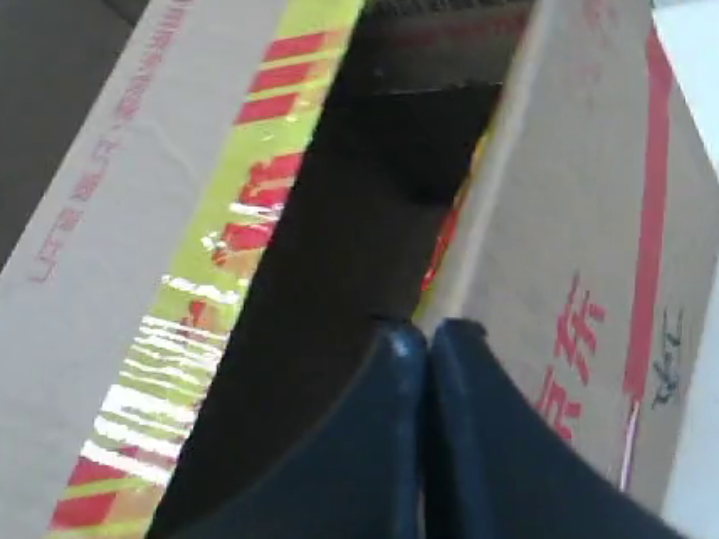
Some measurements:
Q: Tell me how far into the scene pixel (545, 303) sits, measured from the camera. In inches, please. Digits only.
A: 8.8
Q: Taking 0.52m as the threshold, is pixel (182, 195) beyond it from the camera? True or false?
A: false
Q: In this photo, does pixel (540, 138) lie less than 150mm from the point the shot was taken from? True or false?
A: false
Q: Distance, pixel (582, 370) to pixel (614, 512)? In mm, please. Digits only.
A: 184
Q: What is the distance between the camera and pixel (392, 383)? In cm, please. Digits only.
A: 9.7
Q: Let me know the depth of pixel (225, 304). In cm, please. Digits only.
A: 26.9
